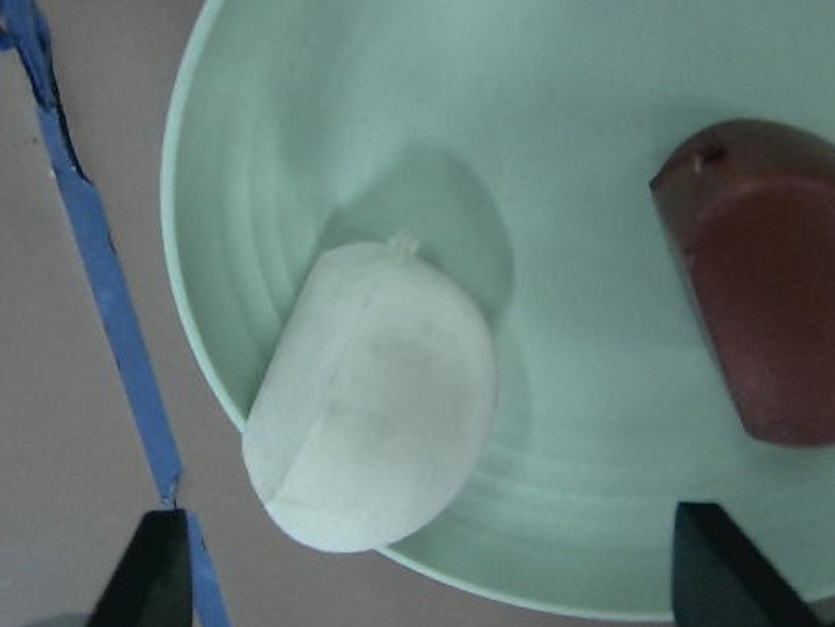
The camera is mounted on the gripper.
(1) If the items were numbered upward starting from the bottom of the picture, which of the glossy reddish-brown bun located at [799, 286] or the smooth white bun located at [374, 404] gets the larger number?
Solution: The glossy reddish-brown bun
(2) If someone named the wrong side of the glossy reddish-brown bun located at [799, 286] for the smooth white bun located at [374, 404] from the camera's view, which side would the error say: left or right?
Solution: Right
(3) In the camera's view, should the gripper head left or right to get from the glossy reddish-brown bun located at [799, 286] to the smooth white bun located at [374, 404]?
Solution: Left
